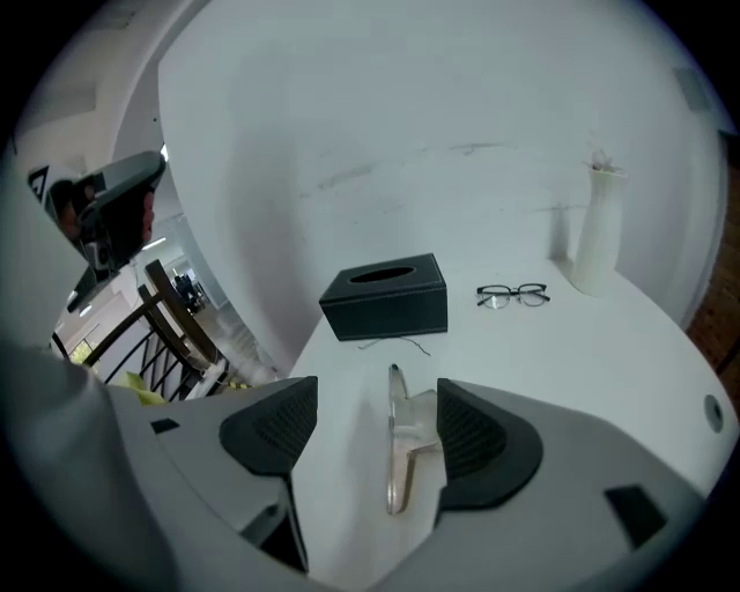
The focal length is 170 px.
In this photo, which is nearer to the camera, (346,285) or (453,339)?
(453,339)

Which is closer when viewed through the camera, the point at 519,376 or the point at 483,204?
the point at 519,376

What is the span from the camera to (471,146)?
27.5 centimetres

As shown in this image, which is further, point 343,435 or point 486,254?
point 486,254

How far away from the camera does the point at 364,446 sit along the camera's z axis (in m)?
0.168

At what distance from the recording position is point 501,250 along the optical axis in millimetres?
377

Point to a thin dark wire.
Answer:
(417, 345)

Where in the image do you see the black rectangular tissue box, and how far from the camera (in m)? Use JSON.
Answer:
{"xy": [387, 300], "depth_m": 0.257}

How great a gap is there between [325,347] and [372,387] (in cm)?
13.5

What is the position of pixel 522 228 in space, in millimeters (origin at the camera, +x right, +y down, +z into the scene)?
(372, -164, 336)

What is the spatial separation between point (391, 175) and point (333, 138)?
0.537 feet

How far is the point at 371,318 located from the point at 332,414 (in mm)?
156

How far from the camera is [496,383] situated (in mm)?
184

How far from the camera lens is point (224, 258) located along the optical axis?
57.4 cm

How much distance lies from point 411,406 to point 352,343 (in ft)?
0.515

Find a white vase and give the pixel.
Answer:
(598, 231)

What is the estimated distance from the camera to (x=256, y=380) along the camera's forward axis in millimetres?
1377

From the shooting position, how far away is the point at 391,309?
265 millimetres

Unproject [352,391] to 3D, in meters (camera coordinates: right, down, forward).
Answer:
(-0.028, 0.142, 0.237)

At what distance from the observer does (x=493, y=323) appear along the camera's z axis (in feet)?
0.865
